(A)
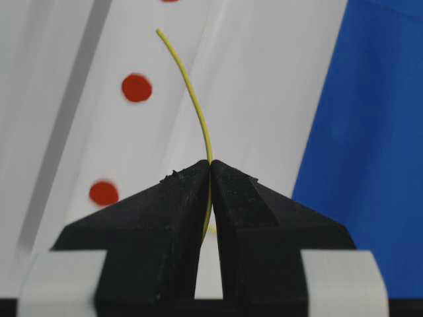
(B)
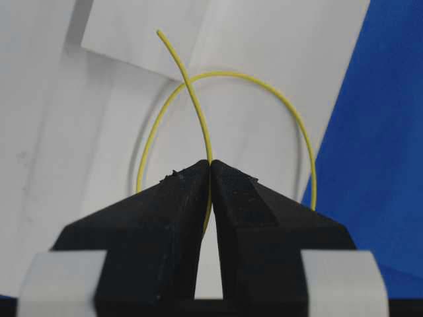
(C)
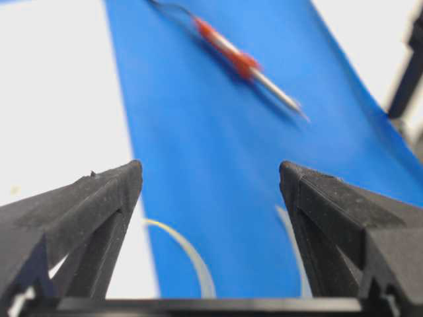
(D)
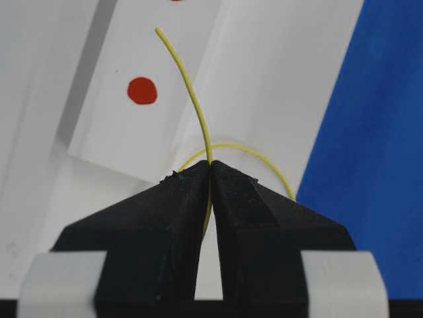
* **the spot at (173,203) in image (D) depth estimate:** 9.6 cm.
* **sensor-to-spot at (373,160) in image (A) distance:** 28.6 cm.
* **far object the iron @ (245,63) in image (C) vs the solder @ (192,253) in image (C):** The iron.
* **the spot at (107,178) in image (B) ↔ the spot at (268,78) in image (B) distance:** 11.3 cm.
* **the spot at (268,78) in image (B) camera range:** 25.2 cm.
